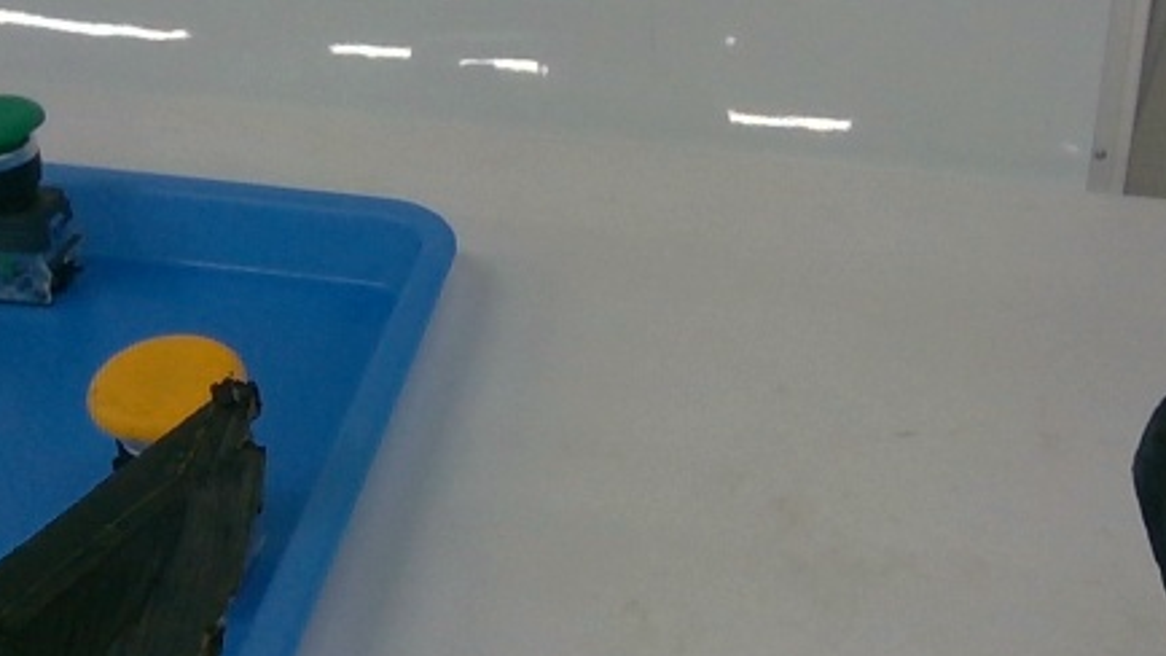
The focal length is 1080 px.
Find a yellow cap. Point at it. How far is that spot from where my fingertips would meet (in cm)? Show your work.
Where the fingertips would meet: at (698, 427), depth ≈ 10.1 cm
Yellow cap: at (162, 377), depth ≈ 28.3 cm
Forward = object depth − fingertip depth = 28.3 − 10.1 = 18.2 cm
Right of the fingertips ≈ -12.5 cm
Down from the fingertips ≈ 2.8 cm
Straight-line distance = √(forward² + right² + down²) = √(18.2² + (-12.5)² + 2.8²) = 22.3 cm
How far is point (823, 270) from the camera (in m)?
0.48
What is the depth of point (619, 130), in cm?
59.2
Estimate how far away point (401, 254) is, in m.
0.44
